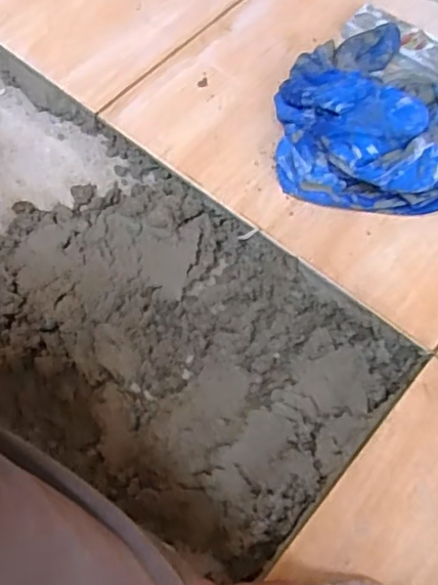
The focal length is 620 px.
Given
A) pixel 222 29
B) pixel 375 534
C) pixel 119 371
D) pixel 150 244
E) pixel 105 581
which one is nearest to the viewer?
pixel 105 581

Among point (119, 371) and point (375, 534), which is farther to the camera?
point (119, 371)

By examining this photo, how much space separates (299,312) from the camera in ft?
1.87

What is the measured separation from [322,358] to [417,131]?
21.7 centimetres

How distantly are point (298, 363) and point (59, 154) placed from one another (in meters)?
0.33

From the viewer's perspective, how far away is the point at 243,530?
1.584ft

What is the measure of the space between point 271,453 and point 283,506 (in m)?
0.04

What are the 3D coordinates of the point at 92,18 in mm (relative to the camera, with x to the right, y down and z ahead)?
(-147, -319, 703)

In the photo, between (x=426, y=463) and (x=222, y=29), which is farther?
(x=222, y=29)

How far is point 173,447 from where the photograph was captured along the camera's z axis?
20.04 inches

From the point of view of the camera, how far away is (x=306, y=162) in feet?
1.97

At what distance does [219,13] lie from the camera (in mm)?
712

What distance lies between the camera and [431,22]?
744mm

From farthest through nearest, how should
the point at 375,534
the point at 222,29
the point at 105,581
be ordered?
1. the point at 222,29
2. the point at 375,534
3. the point at 105,581

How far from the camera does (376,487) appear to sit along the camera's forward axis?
49.0cm

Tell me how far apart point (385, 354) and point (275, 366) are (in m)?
0.10

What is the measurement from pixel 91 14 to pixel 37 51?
0.276 ft

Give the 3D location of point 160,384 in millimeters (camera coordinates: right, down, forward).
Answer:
(-51, 78, 534)

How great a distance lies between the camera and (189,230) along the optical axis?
0.60 meters

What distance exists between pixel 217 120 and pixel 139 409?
0.31 meters

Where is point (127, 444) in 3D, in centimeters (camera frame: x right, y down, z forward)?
(-7.5, 12.2, 50.6)

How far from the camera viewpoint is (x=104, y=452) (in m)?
0.50

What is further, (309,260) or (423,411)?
(309,260)
